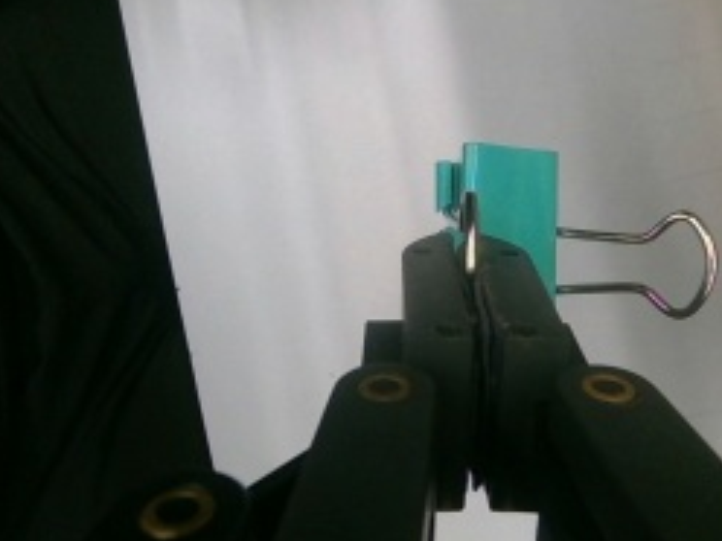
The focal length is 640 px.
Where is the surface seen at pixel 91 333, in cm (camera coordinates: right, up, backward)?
(-17.6, -4.1, -43.1)

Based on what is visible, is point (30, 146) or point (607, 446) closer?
point (607, 446)

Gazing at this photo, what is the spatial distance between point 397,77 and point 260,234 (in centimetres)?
11.4

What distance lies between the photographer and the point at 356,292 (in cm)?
34.5

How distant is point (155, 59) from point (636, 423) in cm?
36.1

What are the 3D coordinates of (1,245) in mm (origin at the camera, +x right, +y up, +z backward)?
(-223, 15, -412)

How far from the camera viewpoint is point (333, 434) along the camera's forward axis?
0.221 ft

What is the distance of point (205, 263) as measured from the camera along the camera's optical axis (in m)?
0.359

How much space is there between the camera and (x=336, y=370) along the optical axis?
34.5 centimetres

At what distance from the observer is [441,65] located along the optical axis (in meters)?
0.341

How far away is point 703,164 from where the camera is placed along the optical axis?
0.316m

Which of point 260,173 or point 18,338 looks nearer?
point 260,173

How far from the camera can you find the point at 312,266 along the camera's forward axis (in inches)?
13.75

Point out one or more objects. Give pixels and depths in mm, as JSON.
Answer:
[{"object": "teal binder clip", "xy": [513, 202], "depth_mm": 125}]

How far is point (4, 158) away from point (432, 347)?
42.9 cm

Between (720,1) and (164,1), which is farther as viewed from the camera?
(164,1)

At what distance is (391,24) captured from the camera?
1.136ft

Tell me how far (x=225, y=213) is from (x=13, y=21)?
22.1cm
